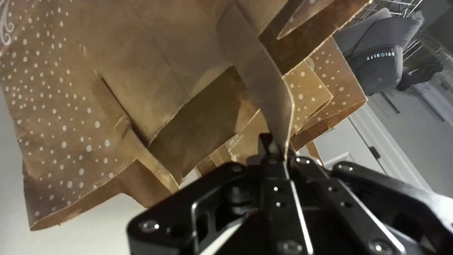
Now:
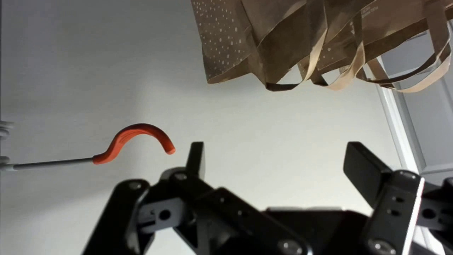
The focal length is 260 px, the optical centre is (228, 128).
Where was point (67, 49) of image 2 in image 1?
out of view
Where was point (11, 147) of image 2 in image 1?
out of view
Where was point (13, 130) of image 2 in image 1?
out of view
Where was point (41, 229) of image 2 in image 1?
out of view
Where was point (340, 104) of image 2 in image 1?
hidden
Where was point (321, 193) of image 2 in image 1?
out of view
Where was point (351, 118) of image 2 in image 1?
hidden
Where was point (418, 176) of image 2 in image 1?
on the gripper
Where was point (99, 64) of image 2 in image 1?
out of view
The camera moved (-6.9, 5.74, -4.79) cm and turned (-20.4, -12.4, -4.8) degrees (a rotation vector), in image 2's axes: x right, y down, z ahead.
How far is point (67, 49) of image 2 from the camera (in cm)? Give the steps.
In image 1: out of view, so can't triangulate
Depth ~ 65.2 cm
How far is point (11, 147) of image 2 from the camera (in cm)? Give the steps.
In image 1: out of view, so can't triangulate
Depth ~ 56.5 cm
